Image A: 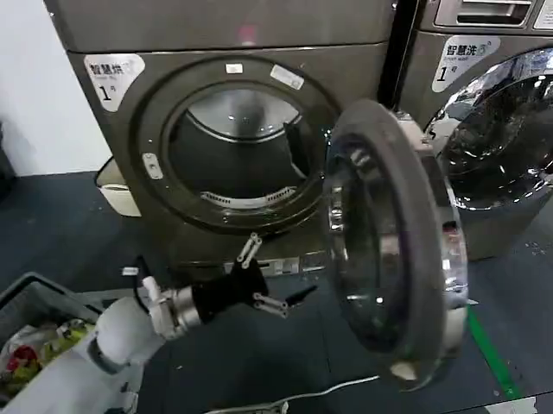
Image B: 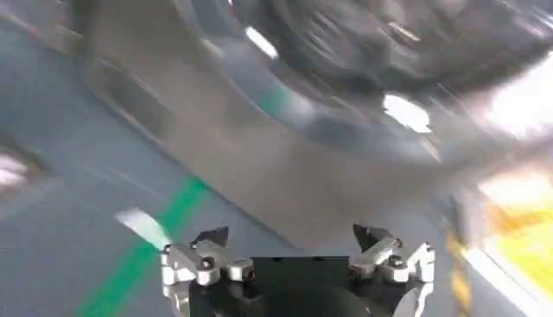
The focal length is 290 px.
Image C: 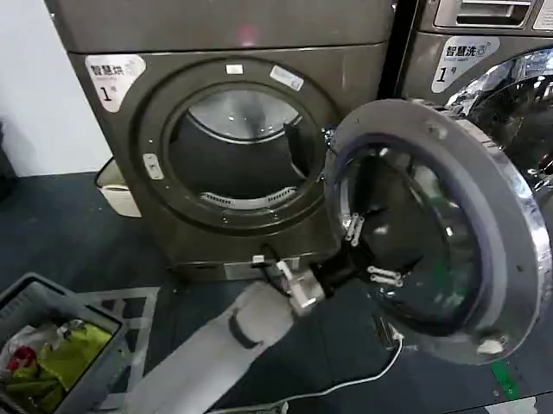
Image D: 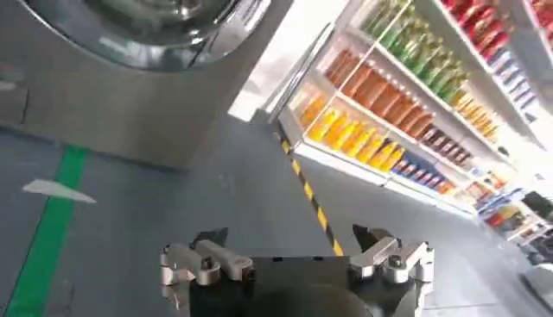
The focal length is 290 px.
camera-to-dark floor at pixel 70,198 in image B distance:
0.522 m.
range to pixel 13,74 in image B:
0.572 m.
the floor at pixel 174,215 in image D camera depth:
0.852 m.
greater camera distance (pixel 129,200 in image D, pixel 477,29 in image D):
Pixel 477,29 in image D.
